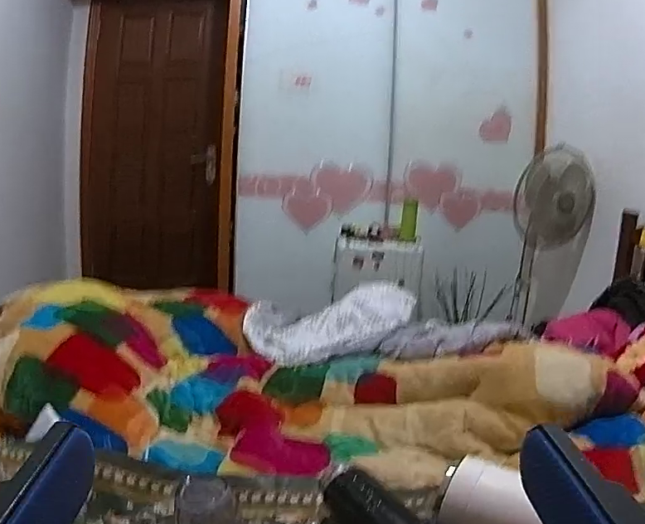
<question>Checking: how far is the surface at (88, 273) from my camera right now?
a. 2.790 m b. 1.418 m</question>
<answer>a</answer>
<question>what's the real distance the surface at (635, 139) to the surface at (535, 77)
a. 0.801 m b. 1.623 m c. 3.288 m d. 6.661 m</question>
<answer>a</answer>
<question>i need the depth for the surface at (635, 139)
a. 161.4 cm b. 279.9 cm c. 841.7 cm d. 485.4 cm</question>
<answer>a</answer>
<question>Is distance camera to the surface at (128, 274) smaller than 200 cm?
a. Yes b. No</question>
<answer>b</answer>
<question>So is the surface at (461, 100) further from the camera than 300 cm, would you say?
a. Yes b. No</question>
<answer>b</answer>
